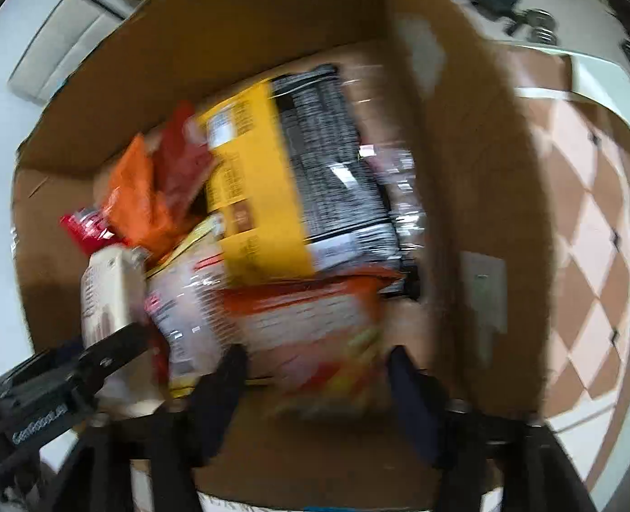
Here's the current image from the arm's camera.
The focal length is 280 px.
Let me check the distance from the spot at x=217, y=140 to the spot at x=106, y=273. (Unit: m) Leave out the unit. 0.123
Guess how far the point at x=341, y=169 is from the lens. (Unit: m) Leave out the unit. 0.131
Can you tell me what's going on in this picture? A dark gripper is held over an open cardboard box containing several colourful packets, with a diamond-patterned surface visible on the right.
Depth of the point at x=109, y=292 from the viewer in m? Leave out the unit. 0.156
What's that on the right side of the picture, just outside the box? It is a surface with a brown and pale pink diamond pattern.
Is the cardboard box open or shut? It is open at the top.
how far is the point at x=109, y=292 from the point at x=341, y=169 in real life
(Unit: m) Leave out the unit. 0.172
